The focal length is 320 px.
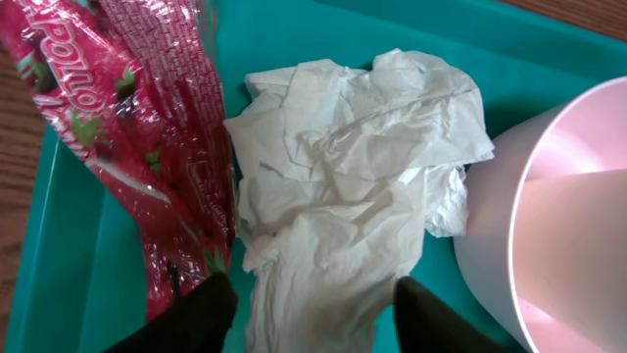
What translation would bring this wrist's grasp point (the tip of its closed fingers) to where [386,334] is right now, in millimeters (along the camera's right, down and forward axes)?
(34, 38, 50)

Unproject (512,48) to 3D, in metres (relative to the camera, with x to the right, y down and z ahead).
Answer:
(0.096, -0.063, 0.153)

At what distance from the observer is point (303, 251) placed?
0.09 meters

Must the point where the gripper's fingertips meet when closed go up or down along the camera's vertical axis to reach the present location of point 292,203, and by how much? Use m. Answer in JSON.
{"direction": "up", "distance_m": 0.026}

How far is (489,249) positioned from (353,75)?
0.260 ft

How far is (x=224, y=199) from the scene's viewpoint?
113 mm

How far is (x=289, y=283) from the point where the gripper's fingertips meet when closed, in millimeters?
9

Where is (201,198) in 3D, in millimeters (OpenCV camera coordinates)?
(-38, 7, 108)

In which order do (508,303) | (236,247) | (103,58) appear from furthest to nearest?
(236,247) > (508,303) > (103,58)

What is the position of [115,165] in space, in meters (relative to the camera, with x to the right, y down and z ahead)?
(-0.060, -0.004, 0.095)

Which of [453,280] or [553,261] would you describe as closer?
[553,261]

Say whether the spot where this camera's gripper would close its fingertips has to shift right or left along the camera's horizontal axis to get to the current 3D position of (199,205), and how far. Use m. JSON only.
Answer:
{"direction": "left", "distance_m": 0.038}

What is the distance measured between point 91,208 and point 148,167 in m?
0.04

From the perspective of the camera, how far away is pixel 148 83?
9.4cm

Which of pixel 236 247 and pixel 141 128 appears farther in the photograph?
pixel 236 247

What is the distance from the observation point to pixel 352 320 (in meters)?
0.09

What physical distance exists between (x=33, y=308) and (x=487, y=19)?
0.688 ft

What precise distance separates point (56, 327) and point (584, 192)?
0.19m

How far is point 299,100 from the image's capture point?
0.11m

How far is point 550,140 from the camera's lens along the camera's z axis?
152 millimetres

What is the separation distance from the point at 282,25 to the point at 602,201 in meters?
0.13

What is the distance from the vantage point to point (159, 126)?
0.324 feet

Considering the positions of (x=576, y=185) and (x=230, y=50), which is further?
(x=230, y=50)

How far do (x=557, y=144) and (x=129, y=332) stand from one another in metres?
0.21

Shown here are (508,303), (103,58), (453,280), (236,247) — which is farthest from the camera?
(453,280)

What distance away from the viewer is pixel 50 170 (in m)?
0.10

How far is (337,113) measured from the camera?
4.35 inches
